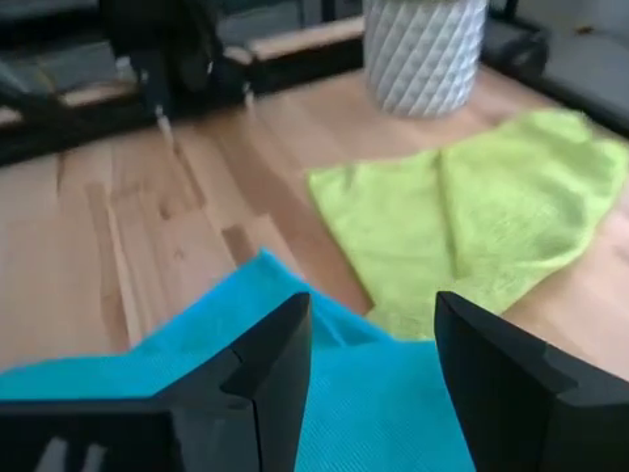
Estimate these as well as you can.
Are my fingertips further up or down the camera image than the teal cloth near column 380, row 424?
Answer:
Up
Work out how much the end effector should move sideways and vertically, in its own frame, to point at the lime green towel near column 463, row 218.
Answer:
97 mm to the right; 57 mm down
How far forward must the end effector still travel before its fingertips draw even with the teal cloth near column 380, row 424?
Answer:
About 95 mm
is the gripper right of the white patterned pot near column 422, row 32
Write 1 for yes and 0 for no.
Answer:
0
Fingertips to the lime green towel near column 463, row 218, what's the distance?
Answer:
About 274 mm
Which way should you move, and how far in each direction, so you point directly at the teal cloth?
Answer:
15 mm to the right; 131 mm down
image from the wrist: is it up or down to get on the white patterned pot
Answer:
Up
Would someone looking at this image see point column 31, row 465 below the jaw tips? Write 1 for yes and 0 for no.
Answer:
1
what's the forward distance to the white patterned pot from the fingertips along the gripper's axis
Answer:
About 382 mm
